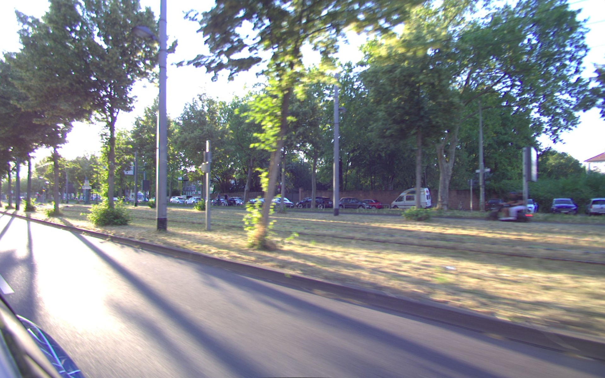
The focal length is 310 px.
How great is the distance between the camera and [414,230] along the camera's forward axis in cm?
1174

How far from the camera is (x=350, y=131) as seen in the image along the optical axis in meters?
30.8

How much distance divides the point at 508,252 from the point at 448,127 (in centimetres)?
1193

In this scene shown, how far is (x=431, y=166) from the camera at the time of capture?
139 ft

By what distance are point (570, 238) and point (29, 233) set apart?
19042 mm

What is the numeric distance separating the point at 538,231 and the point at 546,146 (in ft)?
259

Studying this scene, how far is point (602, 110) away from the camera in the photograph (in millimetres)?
11657

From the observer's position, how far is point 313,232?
11.1 meters

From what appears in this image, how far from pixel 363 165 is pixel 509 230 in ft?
98.6

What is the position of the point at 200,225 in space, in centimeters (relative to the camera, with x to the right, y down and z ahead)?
(-452, 169, 1463)

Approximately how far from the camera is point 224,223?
15387mm

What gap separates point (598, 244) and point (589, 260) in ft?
8.85

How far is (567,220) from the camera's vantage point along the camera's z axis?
47.3ft

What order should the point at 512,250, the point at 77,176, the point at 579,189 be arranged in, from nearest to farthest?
the point at 512,250
the point at 579,189
the point at 77,176

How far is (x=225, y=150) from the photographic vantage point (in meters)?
27.1

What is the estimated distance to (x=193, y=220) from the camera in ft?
57.4

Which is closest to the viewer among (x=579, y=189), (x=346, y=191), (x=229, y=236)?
(x=229, y=236)

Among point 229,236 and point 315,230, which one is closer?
point 229,236

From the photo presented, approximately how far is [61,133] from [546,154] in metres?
90.3

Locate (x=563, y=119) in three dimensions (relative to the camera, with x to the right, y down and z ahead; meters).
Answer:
(23.65, -5.88, 27.99)

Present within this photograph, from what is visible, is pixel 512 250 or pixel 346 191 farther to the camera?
pixel 346 191

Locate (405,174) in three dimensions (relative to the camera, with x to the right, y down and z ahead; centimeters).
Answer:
(1648, -201, 4827)

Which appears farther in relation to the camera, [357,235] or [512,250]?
[357,235]
